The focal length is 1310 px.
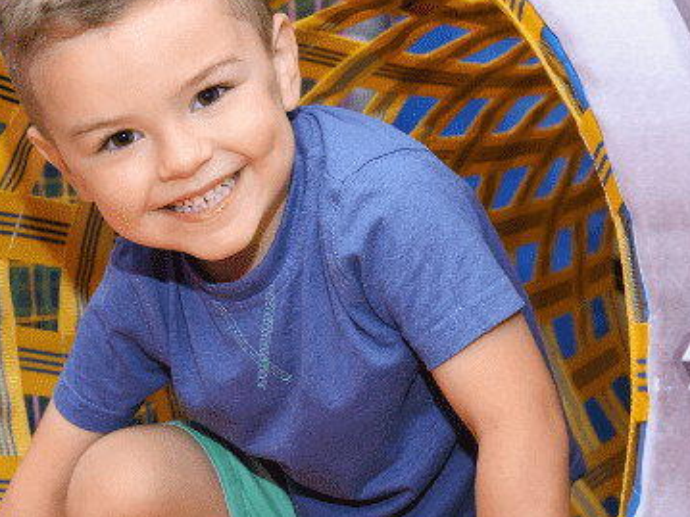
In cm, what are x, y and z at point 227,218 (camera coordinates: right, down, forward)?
(-7, -3, 82)

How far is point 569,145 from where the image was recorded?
1.82 meters

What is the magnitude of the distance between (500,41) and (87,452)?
36.9 inches

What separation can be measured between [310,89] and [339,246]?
595mm

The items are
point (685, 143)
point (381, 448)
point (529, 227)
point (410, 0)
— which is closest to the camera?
point (685, 143)

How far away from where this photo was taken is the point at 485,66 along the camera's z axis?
1.54 metres

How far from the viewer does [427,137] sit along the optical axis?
1684 millimetres

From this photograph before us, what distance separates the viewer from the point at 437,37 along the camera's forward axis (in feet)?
5.61

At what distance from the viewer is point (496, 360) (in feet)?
2.67

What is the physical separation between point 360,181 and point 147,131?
0.53 feet

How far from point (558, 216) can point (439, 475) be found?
88cm

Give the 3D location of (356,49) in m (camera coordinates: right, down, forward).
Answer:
(0.01, -0.23, 1.46)

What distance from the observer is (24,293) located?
127 cm

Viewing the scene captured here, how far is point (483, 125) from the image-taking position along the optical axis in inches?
65.9

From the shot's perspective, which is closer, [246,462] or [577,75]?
[577,75]

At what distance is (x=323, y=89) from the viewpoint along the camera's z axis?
1343 mm

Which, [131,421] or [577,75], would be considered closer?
[577,75]

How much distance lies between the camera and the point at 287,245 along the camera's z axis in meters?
0.89

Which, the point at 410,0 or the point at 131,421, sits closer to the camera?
the point at 131,421

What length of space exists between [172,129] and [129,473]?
11.1 inches

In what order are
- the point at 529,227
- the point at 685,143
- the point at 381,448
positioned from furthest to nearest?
1. the point at 529,227
2. the point at 381,448
3. the point at 685,143

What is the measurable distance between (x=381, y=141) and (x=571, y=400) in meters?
0.72

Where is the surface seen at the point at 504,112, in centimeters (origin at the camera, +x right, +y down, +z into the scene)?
(20, -18, 173)
